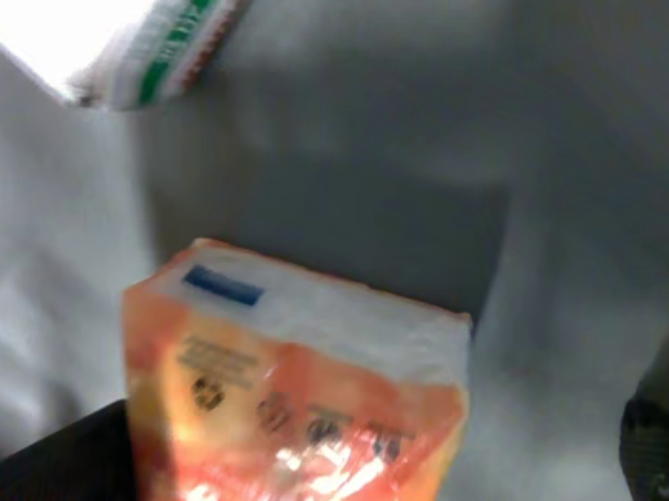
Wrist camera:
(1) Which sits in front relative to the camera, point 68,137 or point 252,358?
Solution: Point 252,358.
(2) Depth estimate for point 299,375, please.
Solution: 7.1 cm.
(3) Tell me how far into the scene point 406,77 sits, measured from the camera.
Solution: 7.6 cm.
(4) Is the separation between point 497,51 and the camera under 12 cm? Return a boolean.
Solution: True
